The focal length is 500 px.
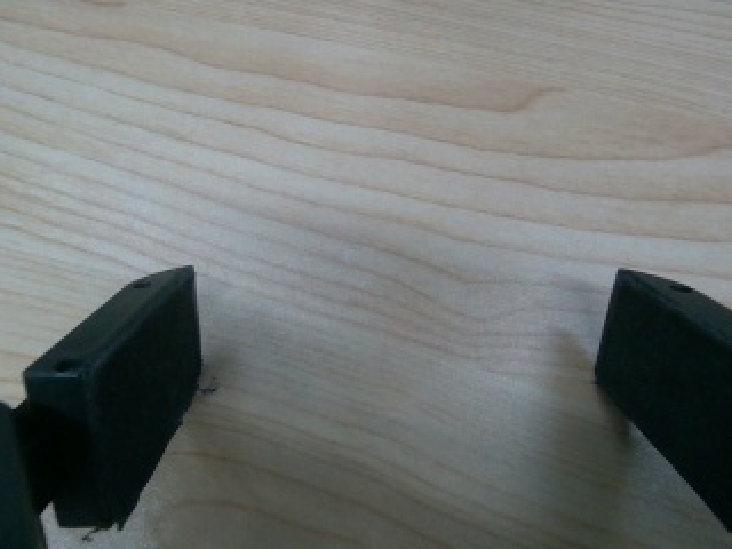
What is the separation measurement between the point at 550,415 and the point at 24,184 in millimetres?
132

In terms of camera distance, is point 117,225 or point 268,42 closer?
point 117,225

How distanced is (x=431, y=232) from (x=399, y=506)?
59mm

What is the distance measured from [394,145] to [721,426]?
9.1 centimetres

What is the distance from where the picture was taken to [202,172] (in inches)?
4.84

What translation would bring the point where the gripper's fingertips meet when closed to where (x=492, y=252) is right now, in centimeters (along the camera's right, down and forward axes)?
(2.4, -1.1, 0.1)

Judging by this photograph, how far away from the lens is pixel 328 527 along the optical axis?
0.284 ft

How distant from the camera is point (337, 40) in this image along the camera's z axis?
0.15 meters

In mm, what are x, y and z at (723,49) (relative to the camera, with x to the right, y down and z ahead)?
(105, -66, 148)

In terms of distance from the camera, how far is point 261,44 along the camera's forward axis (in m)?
0.15

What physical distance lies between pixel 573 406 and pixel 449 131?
0.241 feet

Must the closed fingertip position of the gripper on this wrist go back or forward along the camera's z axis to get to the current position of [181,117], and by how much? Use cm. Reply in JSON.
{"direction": "forward", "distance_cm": 1.9}

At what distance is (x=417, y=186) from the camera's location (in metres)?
0.12

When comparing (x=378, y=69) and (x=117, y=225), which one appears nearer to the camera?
(x=117, y=225)

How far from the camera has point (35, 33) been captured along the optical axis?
0.482ft

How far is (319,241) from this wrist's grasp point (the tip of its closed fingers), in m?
0.02

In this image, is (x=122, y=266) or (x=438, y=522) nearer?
(x=438, y=522)

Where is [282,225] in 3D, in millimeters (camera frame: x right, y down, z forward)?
(-20, -12, 116)

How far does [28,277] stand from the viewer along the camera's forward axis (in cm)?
10.8

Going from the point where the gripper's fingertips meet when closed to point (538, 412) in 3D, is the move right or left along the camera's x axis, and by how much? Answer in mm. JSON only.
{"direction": "right", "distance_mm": 28}

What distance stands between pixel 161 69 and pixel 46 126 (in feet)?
0.11

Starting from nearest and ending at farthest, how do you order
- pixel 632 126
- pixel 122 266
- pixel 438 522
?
pixel 438 522 < pixel 122 266 < pixel 632 126

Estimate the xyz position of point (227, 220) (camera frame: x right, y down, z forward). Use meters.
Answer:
(-0.033, -0.013, 0.116)

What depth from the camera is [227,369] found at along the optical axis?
0.327ft

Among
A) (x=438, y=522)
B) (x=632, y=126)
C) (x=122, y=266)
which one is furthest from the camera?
(x=632, y=126)

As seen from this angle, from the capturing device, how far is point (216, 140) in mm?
128

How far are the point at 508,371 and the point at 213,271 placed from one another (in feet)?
0.22
